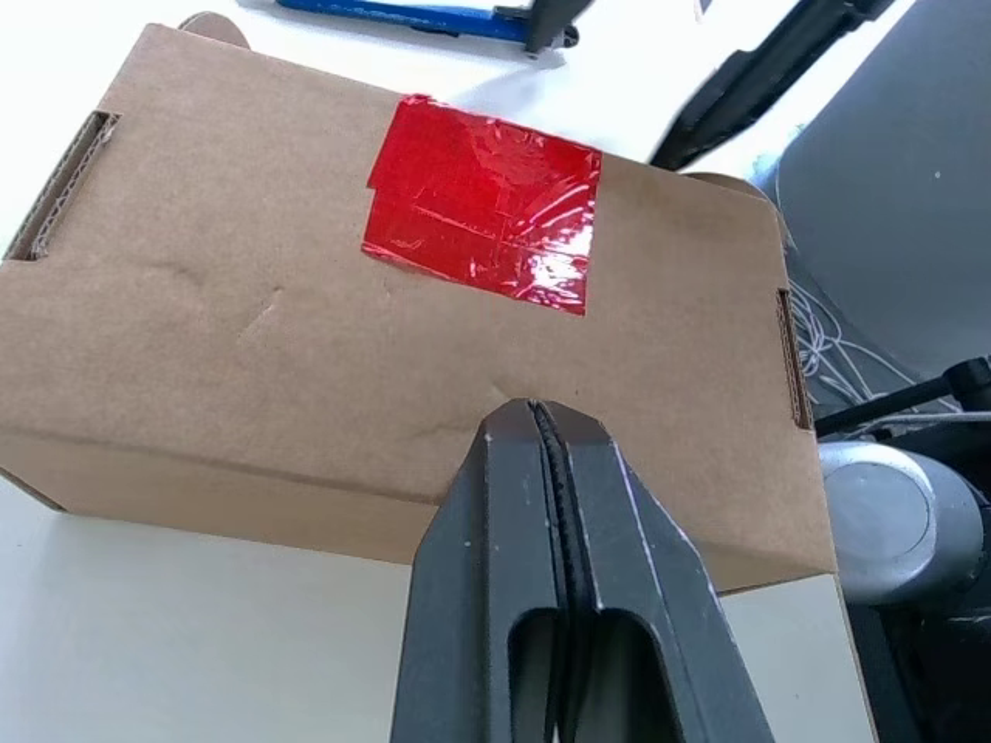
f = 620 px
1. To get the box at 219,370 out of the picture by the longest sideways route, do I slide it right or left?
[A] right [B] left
[A]
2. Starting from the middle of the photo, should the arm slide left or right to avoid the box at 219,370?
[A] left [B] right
[B]
